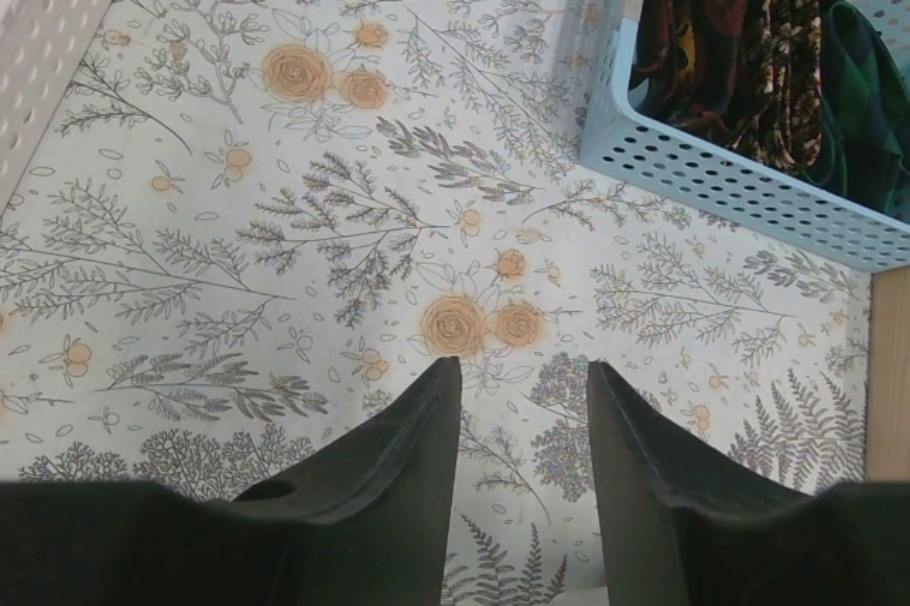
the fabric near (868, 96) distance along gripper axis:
12.1 inches
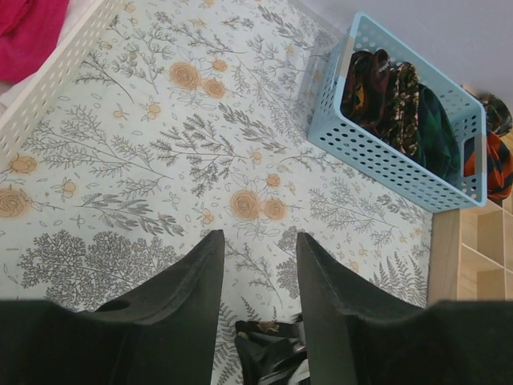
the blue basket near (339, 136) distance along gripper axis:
11.0 inches
